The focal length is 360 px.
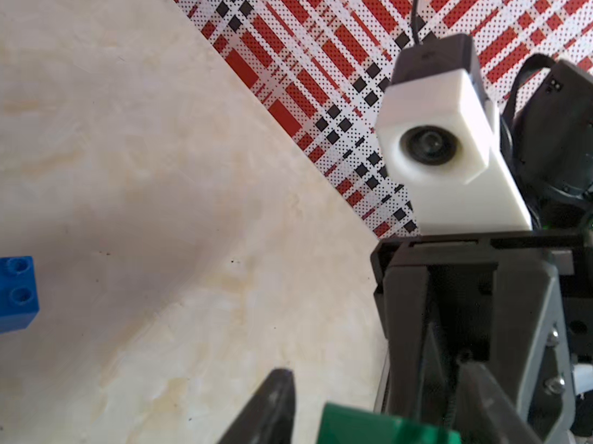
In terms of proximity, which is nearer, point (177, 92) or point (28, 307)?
point (28, 307)

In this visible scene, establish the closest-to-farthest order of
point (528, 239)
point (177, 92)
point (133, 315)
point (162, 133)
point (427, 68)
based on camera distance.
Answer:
point (427, 68) → point (528, 239) → point (133, 315) → point (162, 133) → point (177, 92)

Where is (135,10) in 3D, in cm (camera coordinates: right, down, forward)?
(-21.2, -27.1, 52.6)

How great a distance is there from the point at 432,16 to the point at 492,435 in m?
0.599

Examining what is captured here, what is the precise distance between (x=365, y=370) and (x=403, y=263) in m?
0.317

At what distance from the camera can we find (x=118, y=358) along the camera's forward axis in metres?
0.297

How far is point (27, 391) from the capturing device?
0.857 feet

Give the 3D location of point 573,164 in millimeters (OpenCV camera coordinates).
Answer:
(152, -29, 173)

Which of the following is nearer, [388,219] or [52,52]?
[52,52]

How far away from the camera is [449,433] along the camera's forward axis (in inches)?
2.89

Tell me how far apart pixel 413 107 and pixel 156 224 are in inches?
11.89

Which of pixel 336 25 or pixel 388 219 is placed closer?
pixel 336 25

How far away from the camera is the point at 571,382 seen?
126 millimetres

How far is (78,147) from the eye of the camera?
0.364 meters

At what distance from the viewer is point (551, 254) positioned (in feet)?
0.435

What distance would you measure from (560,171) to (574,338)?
0.087 meters

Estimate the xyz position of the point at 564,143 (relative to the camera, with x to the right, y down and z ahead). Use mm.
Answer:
(147, -40, 173)

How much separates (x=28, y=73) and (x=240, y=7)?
379 millimetres

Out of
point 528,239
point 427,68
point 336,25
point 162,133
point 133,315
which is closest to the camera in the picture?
point 427,68

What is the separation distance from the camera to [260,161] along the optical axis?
52.8cm

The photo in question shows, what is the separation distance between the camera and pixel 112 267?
1.073 ft

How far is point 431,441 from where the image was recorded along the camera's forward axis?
2.79 inches

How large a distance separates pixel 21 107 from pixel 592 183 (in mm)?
431
